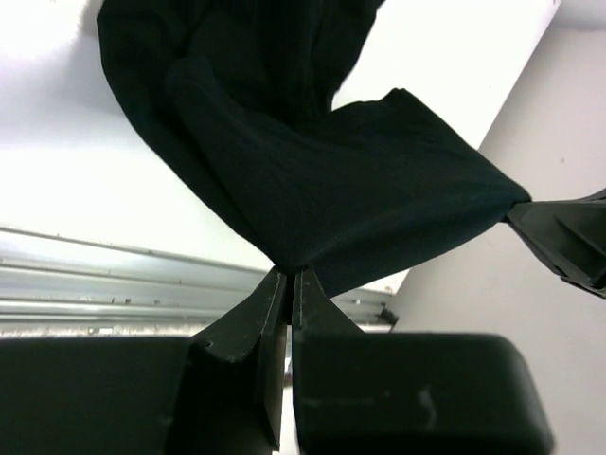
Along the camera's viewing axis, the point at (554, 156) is 0.775 meters out.
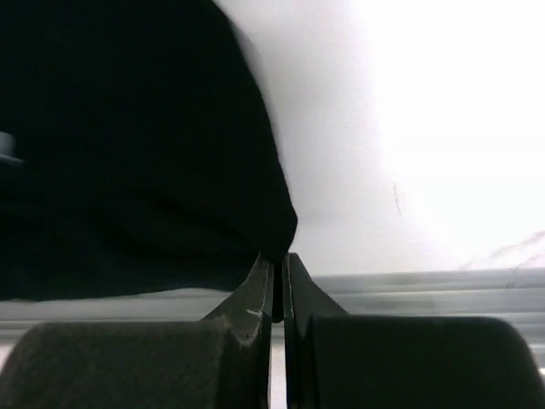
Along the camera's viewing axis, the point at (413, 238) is 0.256 meters out.
